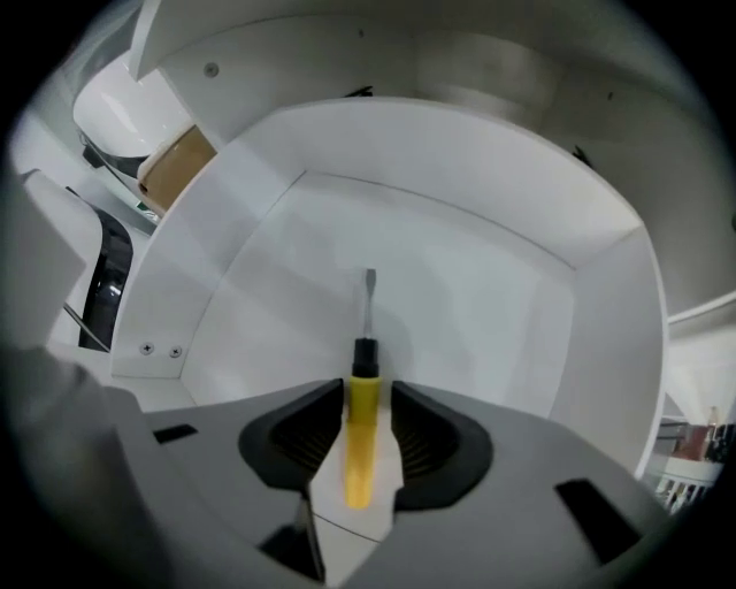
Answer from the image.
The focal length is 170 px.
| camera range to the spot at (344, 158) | 13.9 cm |
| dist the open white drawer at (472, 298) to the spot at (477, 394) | 6.3 cm |
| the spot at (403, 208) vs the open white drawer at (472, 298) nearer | The open white drawer at (472, 298) |
